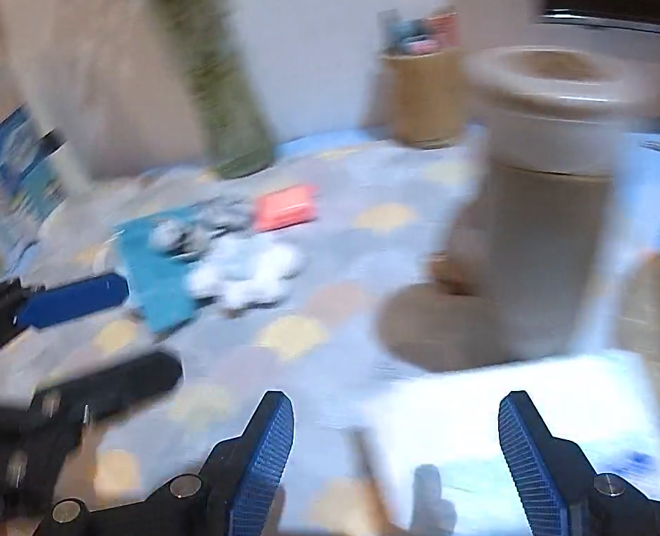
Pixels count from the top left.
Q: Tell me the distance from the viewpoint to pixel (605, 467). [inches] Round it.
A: Estimated at 6 inches.
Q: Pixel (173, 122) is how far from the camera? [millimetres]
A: 605 millimetres or so.
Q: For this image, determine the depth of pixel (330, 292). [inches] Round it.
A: Pixel (330, 292) sits about 14 inches away.
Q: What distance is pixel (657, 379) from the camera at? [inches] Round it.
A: That's 9 inches.
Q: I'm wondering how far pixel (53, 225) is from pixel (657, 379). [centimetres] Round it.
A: Roughly 75 centimetres in a straight line.
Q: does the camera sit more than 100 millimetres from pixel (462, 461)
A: Yes
